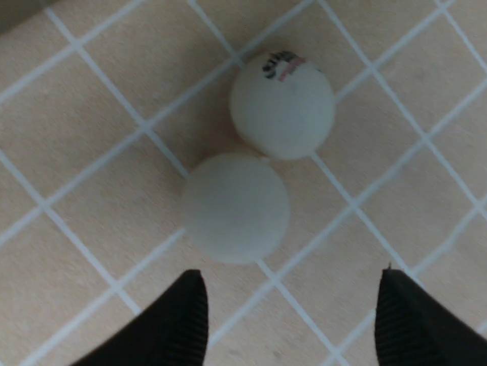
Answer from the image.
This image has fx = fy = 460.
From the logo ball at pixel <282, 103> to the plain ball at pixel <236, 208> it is 4.0 centimeters.
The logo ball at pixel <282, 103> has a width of 4.0 centimeters.
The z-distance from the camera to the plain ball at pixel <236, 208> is 15.2 centimeters.
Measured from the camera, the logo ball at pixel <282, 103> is 15.9 centimeters away.
